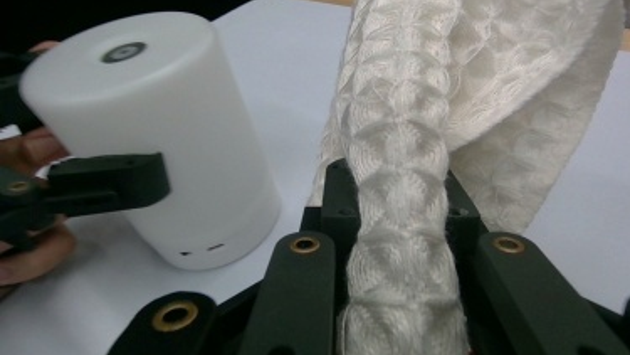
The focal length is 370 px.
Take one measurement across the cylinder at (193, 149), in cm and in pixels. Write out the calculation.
Real size ≈ 14.0 cm
Edges: (90, 30), (267, 235)
Size in the image = √((267 − 90)² + (235 − 30)²) = 271 px
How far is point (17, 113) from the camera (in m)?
0.177
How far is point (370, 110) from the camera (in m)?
0.085
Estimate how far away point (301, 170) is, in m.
0.271
